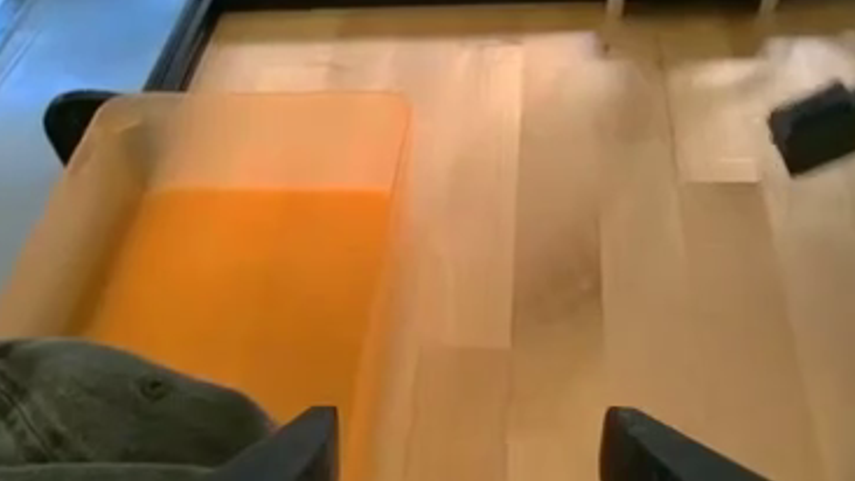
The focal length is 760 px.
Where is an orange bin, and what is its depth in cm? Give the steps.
Location: (206, 260)
Edges: (71, 167), (386, 332)
Span in the image = sqrt((386 - 71)^2 + (332 - 167)^2) = 356 px
Actual span ≈ 19.6 cm
Distance = focal length * actual span / span in the image = 760 * 19.6 / 356 = 41.8 cm
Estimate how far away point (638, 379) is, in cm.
37.4
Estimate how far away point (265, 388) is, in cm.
39.4
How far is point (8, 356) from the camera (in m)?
0.240
